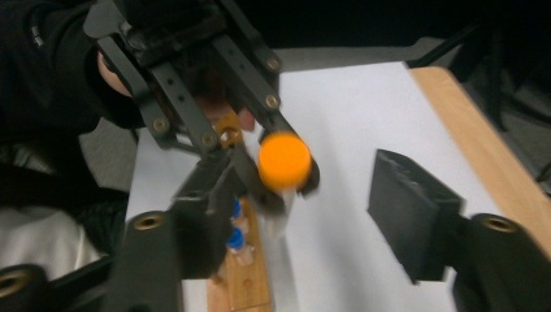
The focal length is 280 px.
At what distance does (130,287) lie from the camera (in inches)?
1.93

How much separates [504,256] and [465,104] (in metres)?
0.571

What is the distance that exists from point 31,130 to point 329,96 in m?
0.459

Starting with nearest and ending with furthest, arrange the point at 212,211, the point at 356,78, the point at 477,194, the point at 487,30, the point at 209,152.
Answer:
the point at 212,211, the point at 209,152, the point at 477,194, the point at 356,78, the point at 487,30

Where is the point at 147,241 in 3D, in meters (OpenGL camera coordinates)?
(-0.027, -0.018, -0.061)

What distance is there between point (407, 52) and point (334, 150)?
47.16 inches

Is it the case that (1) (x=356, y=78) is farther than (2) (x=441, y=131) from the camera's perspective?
Yes

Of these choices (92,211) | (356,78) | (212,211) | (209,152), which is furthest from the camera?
(356,78)

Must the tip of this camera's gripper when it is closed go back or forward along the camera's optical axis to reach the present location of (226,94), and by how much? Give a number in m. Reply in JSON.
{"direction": "forward", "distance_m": 0.071}

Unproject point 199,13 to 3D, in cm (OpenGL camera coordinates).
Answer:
(-3.9, 7.4, -14.5)

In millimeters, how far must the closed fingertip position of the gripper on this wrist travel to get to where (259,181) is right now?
20

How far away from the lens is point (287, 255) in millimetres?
348

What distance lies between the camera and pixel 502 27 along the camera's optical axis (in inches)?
46.63

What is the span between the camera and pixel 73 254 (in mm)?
368

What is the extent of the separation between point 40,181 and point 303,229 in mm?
416

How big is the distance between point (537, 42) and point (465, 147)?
3.534 ft

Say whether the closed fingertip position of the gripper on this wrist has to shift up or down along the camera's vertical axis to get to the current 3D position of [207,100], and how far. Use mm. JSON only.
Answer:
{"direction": "up", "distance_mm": 45}

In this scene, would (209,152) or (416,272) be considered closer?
(416,272)

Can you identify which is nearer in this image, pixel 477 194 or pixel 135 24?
pixel 135 24

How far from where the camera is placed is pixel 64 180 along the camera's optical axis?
0.475 metres

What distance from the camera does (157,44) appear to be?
13.5 cm

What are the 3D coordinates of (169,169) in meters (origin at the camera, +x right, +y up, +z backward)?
(-0.158, -0.020, -0.424)

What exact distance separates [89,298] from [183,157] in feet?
1.270

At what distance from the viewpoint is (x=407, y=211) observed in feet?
0.258

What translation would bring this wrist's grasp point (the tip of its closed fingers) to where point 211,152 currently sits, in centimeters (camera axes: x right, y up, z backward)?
(-3.7, 1.0, -1.4)

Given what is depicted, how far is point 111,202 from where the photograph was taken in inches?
19.23

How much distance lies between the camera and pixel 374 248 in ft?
1.151
